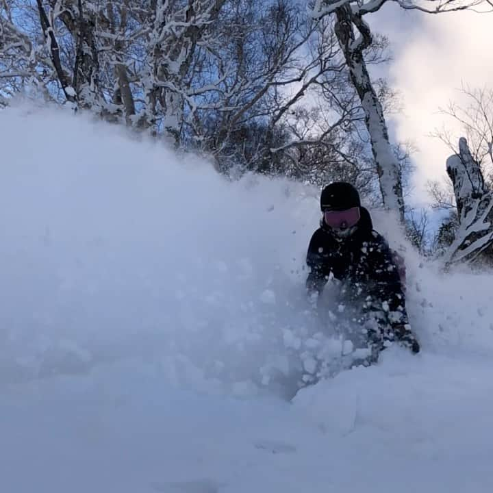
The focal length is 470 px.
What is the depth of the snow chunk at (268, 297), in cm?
317.8
